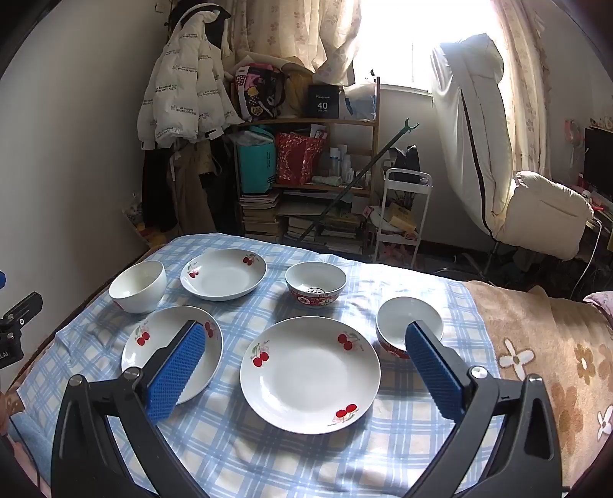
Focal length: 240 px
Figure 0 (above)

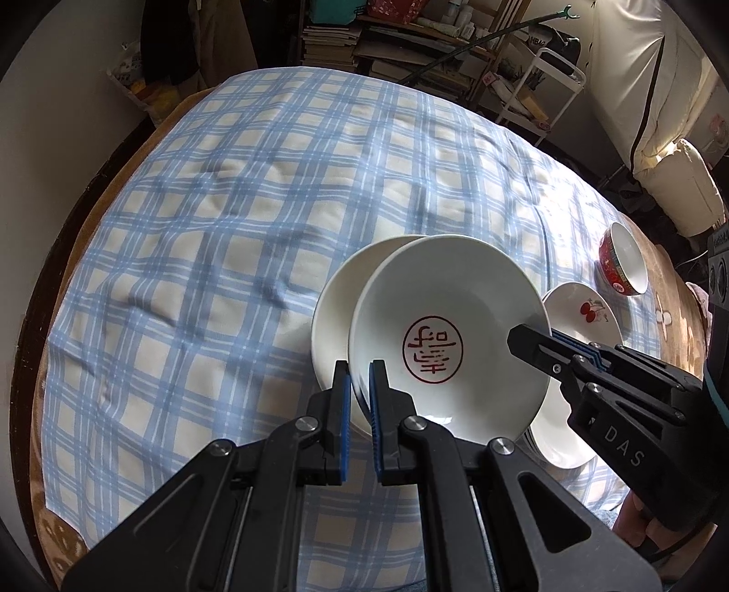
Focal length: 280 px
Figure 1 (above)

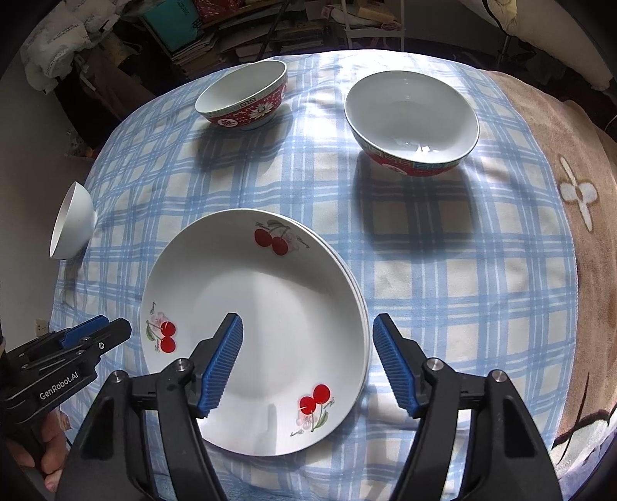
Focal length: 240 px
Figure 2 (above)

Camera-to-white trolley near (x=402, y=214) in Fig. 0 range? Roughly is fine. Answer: 94 cm
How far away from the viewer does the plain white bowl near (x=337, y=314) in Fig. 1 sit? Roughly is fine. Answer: 15 cm
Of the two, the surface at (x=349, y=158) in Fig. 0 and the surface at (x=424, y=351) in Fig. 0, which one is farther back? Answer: The surface at (x=349, y=158) in Fig. 0
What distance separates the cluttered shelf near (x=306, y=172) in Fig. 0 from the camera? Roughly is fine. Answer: 108 cm
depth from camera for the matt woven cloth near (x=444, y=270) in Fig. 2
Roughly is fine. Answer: 16 cm
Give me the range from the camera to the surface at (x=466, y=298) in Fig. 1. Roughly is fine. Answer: 16 cm
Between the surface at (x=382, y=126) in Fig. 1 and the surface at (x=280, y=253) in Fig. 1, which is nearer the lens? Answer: The surface at (x=280, y=253) in Fig. 1
